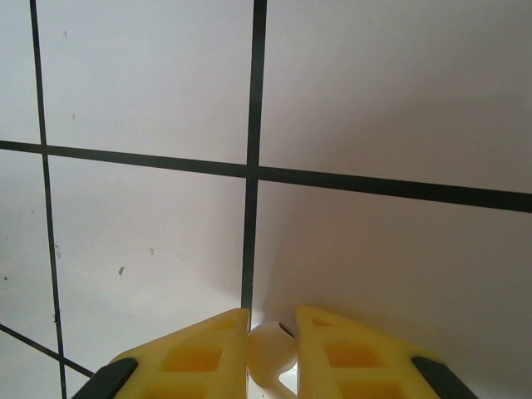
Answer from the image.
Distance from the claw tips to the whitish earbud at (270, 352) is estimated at 0.3 inches.
